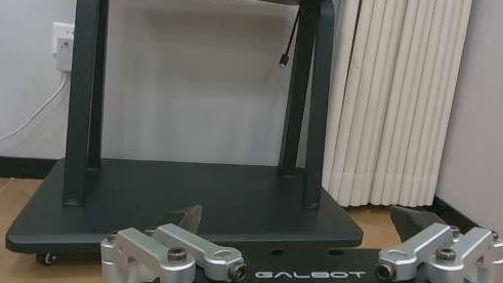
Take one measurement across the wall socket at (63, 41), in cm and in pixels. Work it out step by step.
Real span ≈ 12.5 cm
Endpoints: (63, 23), (63, 71)
Apparent span = 71 - 23 = 48 px
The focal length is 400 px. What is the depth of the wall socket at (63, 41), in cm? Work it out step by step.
Distance from the camera = focal length × real span / apparent span = 400 × 12.5 / 48 = 104.2 cm
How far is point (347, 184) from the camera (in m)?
1.09
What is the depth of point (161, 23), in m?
1.07
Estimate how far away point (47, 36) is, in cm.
102.5
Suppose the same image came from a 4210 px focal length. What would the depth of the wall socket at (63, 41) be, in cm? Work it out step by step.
Distance from the camera = focal length × real span / apparent span = 4210 × 12.5 / 48 = 1096.4 cm
